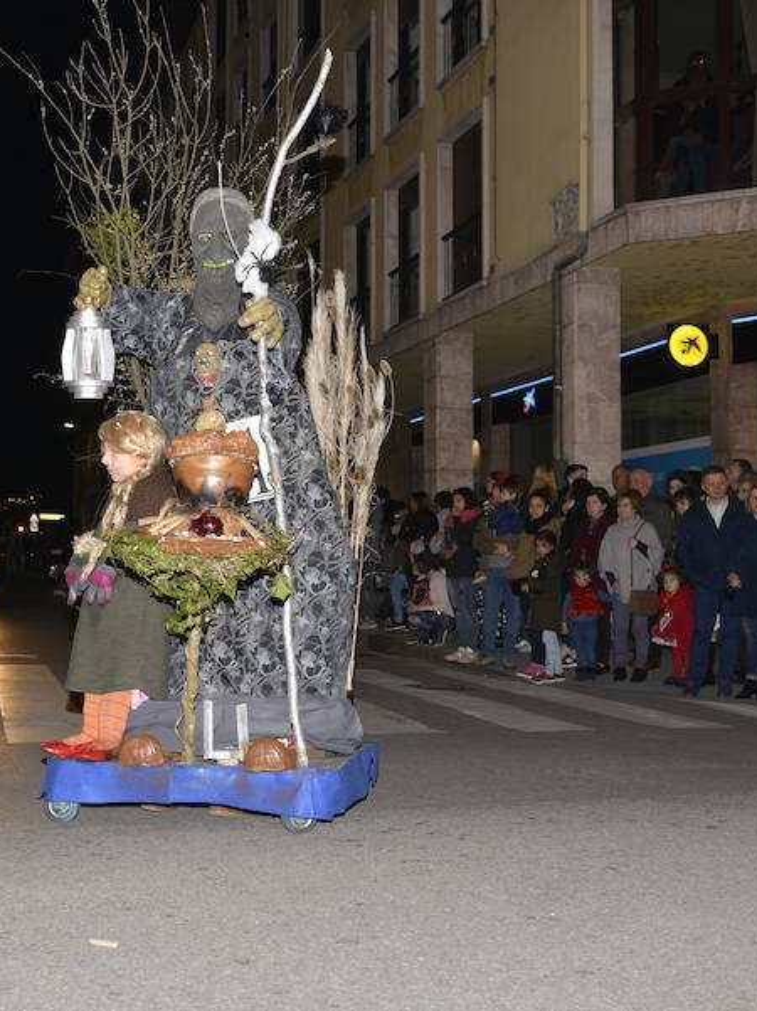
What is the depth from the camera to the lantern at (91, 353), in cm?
577.7
